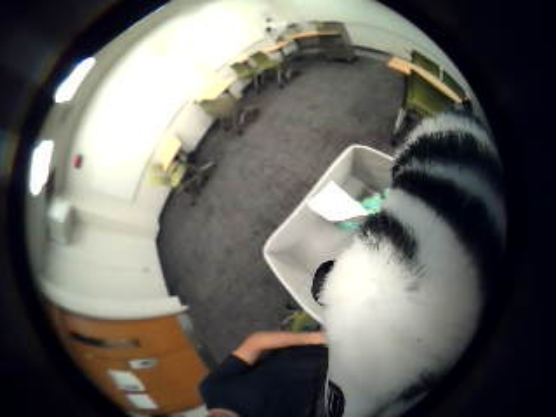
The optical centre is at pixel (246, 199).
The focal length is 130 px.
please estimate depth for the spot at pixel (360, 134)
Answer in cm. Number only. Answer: 99.1
